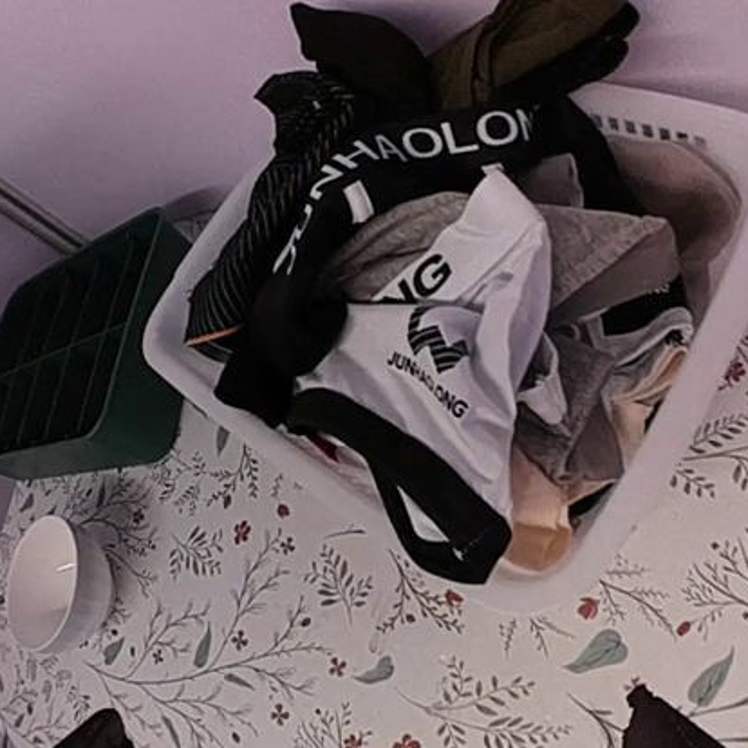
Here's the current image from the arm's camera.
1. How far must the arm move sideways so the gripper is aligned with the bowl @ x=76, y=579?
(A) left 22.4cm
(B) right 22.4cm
(A) left 22.4cm
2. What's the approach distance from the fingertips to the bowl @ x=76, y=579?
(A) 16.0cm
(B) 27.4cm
(B) 27.4cm
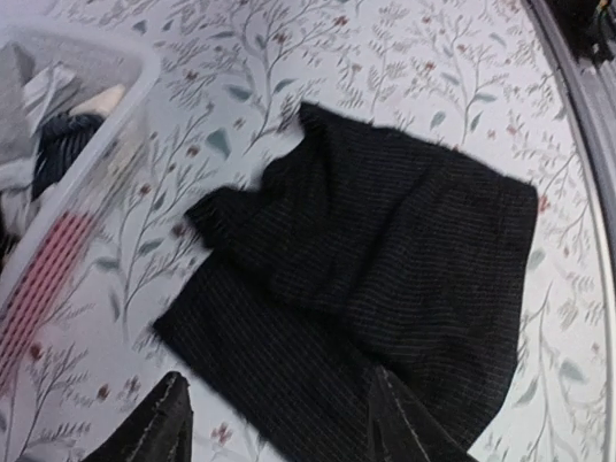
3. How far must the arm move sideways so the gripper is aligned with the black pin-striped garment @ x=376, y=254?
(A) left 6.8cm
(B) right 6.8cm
(B) right 6.8cm
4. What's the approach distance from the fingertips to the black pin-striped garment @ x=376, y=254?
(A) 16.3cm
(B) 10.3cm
(A) 16.3cm
